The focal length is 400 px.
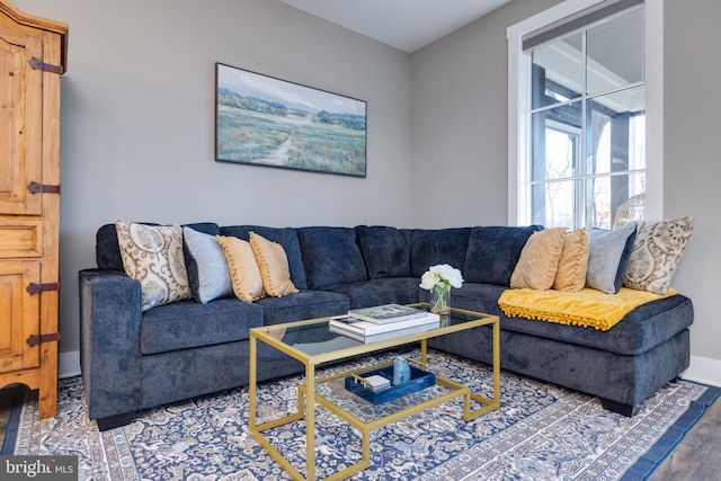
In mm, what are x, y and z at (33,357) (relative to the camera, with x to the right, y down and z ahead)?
(-1479, 529, 1817)

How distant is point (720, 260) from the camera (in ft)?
7.43

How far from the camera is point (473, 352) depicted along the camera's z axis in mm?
2516

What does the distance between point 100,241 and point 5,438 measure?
3.34 ft

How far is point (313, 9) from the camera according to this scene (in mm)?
3361

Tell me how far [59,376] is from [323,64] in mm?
3002

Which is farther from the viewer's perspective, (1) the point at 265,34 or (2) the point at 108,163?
(1) the point at 265,34

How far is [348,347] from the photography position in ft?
4.80

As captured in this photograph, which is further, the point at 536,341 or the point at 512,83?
the point at 512,83

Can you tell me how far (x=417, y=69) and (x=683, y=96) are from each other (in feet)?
7.70

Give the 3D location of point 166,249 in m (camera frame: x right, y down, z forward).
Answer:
(-1.05, 0.05, 2.17)

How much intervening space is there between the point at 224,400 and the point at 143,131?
1.82m

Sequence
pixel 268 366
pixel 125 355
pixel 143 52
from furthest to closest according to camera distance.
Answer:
1. pixel 143 52
2. pixel 268 366
3. pixel 125 355

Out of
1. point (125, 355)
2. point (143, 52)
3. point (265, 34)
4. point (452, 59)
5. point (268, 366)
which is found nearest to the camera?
point (125, 355)

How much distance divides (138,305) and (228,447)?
742 mm

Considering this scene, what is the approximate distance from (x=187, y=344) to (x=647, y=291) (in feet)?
8.05

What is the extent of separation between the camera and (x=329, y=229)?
3.21 meters

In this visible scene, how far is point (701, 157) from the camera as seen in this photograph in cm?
233

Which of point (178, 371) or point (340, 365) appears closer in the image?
point (178, 371)

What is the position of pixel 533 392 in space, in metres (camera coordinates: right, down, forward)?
(0.92, 0.81, 2.14)

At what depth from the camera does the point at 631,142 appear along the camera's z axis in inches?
107

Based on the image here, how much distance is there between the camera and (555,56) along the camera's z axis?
3156mm

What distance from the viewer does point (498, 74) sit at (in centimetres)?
339
